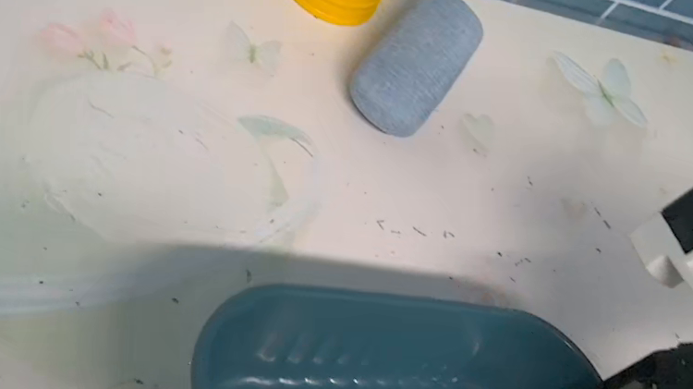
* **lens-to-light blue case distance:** 45.0 cm.
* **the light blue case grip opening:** 6.3 cm.
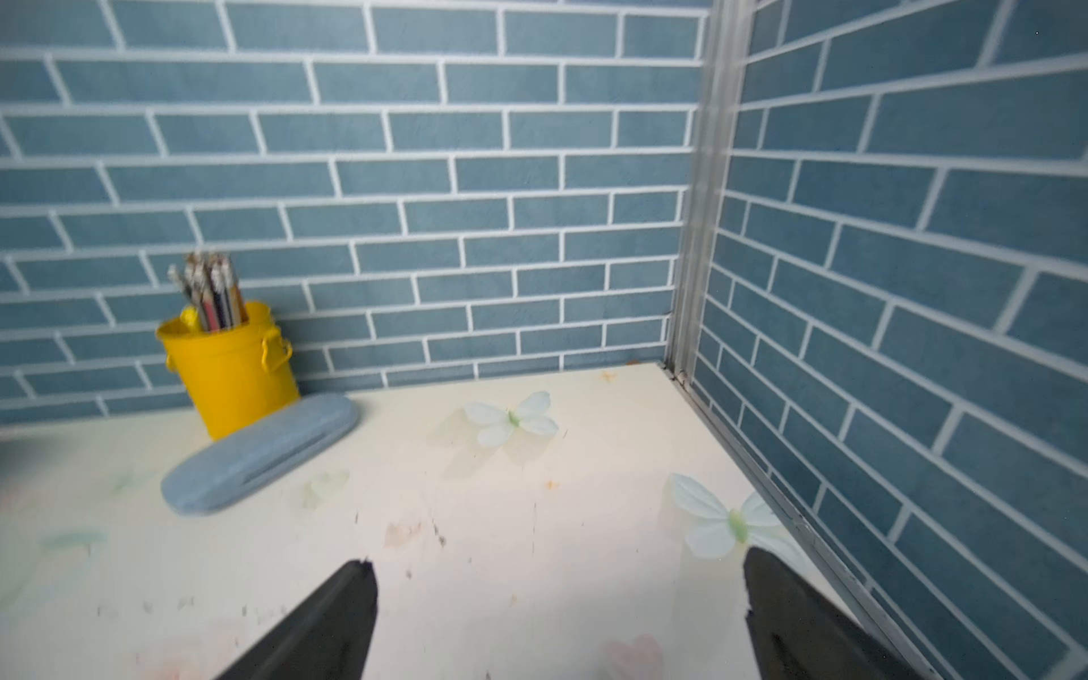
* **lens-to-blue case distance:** 35.4 cm.
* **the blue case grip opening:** 5.7 cm.
